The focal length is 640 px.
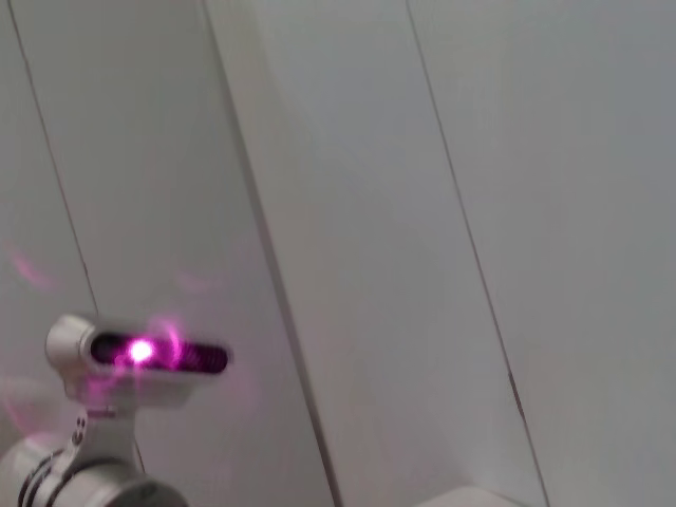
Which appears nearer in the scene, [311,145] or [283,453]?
[311,145]

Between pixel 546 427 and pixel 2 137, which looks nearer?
pixel 546 427

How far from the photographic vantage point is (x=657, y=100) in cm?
37.1

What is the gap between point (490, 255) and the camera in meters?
0.56

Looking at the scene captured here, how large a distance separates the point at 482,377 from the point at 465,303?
0.08 meters

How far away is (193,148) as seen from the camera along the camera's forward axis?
126.6 cm

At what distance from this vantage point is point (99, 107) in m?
1.22

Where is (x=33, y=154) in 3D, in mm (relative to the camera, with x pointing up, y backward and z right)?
(186, -1188, -573)

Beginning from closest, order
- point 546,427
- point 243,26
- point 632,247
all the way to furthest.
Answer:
1. point 632,247
2. point 546,427
3. point 243,26

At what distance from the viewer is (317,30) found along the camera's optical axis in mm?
746

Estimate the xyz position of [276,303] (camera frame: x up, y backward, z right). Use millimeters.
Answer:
(-97, -1299, -139)

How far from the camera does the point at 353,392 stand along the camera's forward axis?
3.471 feet

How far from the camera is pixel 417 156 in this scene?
24.71 inches

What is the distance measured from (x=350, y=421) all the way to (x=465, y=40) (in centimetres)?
76.9

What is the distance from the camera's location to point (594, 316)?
46.9 centimetres

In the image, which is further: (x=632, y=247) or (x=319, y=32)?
(x=319, y=32)

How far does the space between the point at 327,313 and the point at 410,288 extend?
359 mm

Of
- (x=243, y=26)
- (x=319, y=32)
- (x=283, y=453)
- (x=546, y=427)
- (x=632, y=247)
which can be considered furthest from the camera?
(x=283, y=453)

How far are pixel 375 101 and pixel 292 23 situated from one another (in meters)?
0.21

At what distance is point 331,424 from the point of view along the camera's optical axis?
4.069ft

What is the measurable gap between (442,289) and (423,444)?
10.17 inches

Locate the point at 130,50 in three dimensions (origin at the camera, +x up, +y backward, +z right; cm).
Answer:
(39.5, -123.8, -41.1)

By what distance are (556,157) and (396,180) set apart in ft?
0.79
